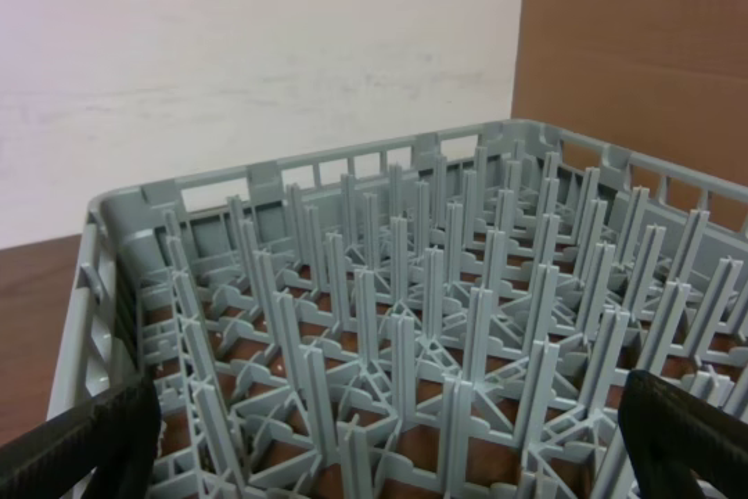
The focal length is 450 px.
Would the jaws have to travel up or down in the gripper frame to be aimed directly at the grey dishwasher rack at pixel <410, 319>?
down

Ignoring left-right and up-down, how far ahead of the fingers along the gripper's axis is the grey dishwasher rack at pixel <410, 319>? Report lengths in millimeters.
135

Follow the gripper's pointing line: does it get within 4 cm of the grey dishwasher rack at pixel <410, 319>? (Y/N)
N

